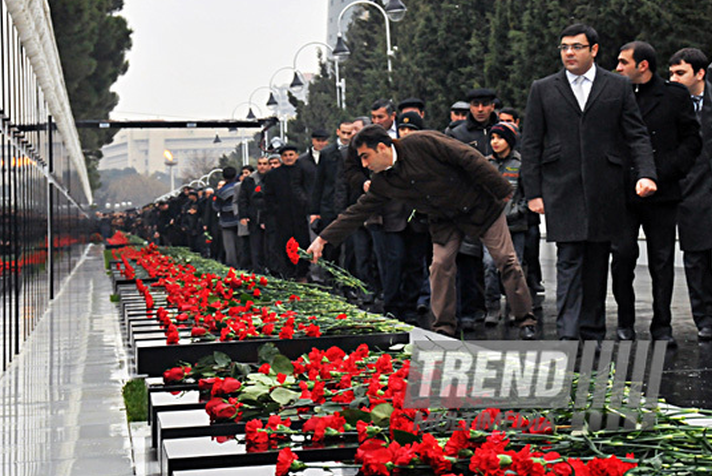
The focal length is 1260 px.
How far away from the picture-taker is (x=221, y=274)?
42.5ft

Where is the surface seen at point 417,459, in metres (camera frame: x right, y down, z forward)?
(0.17, 0.62, 3.54)

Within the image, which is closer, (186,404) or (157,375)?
(186,404)

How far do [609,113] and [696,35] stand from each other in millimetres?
15588

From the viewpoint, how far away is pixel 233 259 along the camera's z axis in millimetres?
26030

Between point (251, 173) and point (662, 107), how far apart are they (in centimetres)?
1604

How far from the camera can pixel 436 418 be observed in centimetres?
409

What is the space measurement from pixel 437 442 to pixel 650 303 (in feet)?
32.1

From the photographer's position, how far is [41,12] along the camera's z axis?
16430 millimetres

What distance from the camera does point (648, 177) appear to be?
27.0 feet

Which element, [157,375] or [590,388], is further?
[157,375]

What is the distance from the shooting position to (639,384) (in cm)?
495

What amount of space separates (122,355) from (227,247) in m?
15.7

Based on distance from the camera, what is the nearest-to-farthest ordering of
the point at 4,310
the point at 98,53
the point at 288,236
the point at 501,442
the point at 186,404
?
the point at 501,442
the point at 186,404
the point at 4,310
the point at 288,236
the point at 98,53

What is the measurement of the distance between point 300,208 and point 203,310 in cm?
1017

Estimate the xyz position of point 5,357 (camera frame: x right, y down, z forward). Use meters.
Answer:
(-2.83, 0.96, 10.21)

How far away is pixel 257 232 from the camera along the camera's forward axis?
846 inches

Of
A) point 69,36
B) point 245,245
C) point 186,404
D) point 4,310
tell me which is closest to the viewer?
point 186,404

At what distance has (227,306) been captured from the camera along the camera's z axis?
894cm

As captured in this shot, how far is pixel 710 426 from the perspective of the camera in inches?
159

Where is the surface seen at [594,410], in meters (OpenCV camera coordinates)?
(0.75, 0.54, 3.97)

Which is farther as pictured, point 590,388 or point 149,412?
point 149,412

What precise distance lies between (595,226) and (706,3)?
15579mm
